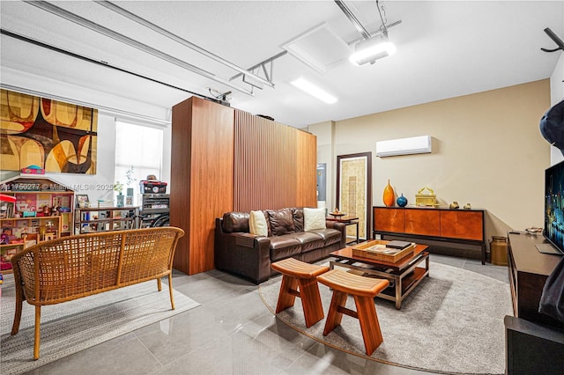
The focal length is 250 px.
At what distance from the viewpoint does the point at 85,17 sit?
2961 mm

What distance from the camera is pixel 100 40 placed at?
133 inches

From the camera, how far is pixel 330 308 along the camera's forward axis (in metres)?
2.18

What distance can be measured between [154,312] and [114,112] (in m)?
4.75

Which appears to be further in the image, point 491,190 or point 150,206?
point 150,206

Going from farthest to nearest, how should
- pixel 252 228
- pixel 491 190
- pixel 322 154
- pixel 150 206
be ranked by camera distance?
pixel 322 154 > pixel 150 206 > pixel 491 190 > pixel 252 228

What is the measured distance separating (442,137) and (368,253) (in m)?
3.82

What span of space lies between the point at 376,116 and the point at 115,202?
6440mm

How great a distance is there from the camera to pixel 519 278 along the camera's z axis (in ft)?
5.49

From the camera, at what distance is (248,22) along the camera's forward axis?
2.99m

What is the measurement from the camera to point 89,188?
5277mm

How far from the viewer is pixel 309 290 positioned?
2.37 m

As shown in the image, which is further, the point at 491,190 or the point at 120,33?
the point at 491,190

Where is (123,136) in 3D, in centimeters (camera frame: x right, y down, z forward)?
(-370, -121, 586)

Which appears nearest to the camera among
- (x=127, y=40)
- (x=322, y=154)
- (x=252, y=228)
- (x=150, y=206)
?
(x=127, y=40)

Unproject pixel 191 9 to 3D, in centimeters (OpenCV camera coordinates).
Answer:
(-101, -199, 279)

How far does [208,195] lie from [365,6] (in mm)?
3159

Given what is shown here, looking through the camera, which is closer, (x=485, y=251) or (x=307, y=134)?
(x=485, y=251)

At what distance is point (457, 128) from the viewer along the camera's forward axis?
16.8 ft

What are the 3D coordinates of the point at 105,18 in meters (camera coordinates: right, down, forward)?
(-2.09, -2.00, 2.97)

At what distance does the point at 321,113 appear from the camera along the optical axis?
20.9ft

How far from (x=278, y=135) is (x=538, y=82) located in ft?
15.3

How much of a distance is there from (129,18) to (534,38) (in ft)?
16.3
